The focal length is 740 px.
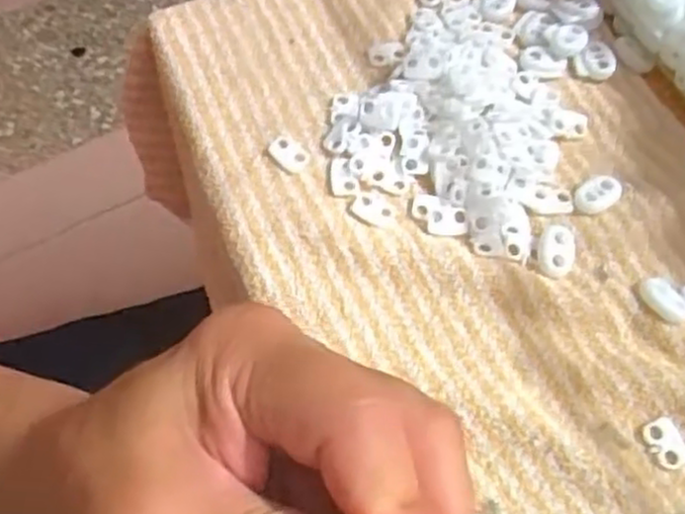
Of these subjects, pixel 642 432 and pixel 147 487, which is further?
pixel 642 432

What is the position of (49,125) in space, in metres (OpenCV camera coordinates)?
(-0.371, -0.168, 0.947)

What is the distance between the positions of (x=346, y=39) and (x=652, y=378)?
212 millimetres

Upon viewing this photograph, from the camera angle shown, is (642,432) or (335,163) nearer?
(642,432)

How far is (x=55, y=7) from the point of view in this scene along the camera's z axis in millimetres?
1033

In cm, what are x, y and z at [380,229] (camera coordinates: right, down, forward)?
(1.6, -1.2, 32.0)

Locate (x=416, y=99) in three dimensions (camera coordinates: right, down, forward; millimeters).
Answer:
(34, -71, 336)

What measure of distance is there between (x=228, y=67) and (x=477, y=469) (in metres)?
0.216

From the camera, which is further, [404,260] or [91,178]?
[91,178]

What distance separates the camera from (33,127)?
0.944m

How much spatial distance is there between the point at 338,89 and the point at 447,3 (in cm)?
7.7

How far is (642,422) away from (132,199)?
721mm

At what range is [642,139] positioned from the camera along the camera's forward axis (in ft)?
1.145

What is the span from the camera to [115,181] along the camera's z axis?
2.965 feet

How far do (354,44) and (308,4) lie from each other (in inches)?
1.32

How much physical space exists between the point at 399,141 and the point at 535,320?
0.099 metres

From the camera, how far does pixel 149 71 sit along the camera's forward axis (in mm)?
391

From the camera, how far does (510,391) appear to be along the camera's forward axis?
28.9 cm

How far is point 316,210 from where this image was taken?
323mm

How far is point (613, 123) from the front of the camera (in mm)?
352

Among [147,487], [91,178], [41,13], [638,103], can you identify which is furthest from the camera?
[41,13]

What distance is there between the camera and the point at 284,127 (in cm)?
34.4

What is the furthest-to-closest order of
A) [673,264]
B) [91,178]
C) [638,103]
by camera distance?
[91,178] > [638,103] > [673,264]
